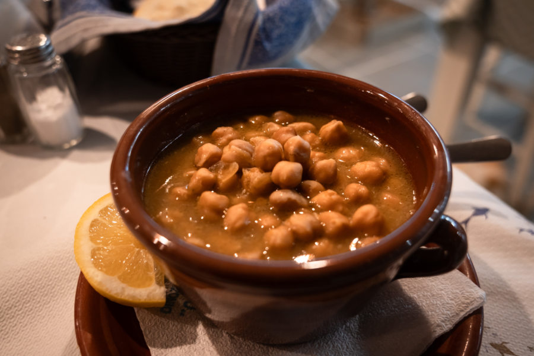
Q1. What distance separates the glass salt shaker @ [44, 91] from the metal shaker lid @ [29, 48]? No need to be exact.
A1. About 4 cm

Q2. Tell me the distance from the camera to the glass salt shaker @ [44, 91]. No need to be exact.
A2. About 45 cm

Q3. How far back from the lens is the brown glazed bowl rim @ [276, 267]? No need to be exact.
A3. About 24 cm

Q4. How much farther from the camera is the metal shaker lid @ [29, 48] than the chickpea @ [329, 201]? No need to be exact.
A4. About 11 cm

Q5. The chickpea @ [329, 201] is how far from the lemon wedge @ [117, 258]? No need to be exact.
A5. About 11 cm

